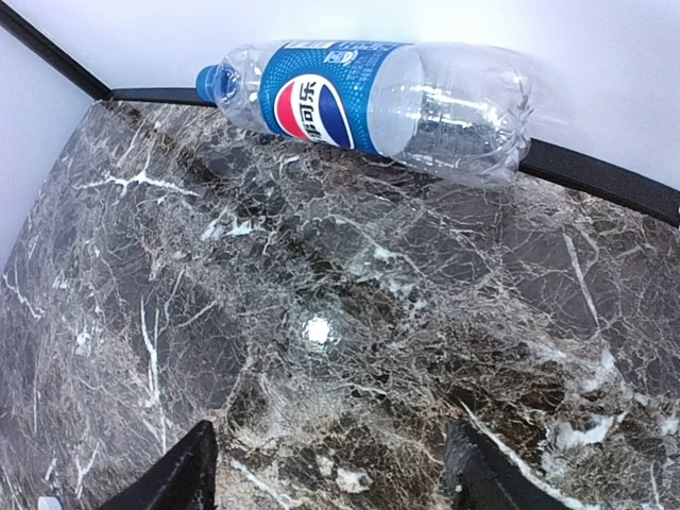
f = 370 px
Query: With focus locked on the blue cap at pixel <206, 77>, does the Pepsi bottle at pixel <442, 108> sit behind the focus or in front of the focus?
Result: in front of the focus
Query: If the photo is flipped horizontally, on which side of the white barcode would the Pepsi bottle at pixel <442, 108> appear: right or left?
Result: left
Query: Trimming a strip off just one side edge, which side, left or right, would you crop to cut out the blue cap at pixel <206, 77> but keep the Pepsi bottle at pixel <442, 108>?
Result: left
